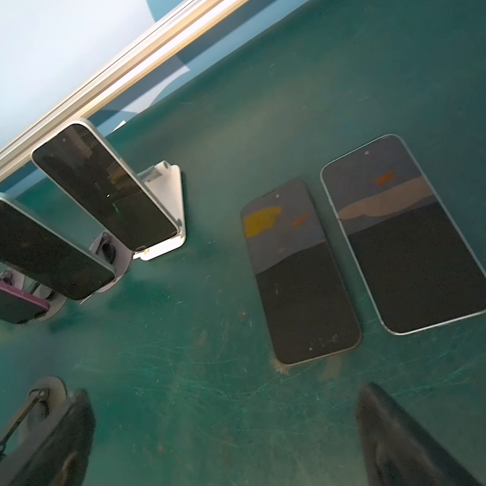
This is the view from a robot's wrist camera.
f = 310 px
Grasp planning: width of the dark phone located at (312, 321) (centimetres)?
It's about 6.9 centimetres across.

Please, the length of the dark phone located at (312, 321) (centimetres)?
Approximately 14.6 centimetres.

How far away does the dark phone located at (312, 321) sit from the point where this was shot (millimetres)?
Its depth is about 249 millimetres.

